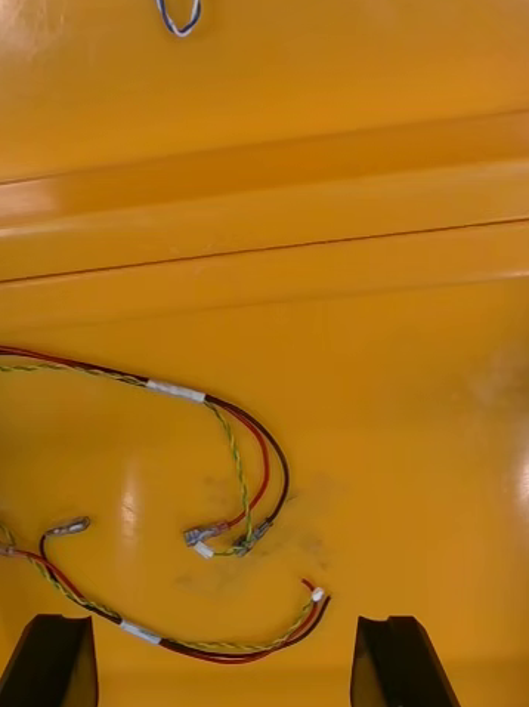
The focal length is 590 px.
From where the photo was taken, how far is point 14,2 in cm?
18.0

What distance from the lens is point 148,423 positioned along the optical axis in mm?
246

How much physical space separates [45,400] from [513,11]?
0.219m

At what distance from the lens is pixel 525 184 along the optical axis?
14.3cm

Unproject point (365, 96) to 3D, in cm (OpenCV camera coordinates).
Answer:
(3.3, -8.4, 19.3)

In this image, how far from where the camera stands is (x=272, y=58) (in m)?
0.187

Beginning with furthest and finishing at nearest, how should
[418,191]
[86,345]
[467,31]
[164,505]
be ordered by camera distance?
1. [164,505]
2. [86,345]
3. [467,31]
4. [418,191]

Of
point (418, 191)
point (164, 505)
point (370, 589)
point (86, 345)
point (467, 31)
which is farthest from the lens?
point (370, 589)

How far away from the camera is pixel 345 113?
0.194 m

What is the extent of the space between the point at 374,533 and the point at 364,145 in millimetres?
172

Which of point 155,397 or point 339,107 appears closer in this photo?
point 339,107

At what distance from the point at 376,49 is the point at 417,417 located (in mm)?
139

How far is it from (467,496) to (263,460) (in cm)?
9.1

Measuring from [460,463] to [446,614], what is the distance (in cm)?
9.0

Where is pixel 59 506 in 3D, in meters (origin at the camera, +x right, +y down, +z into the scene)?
(-0.095, 0.071, 0.265)

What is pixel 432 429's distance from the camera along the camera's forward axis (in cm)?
24.7

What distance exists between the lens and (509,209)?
14.6 centimetres

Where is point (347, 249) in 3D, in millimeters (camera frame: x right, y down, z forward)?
(21, -26, 150)

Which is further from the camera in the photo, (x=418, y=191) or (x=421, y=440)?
(x=421, y=440)

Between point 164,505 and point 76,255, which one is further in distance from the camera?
point 164,505

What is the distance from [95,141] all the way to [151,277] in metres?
0.076

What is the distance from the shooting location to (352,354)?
0.763 ft

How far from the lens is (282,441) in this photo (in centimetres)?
25.0
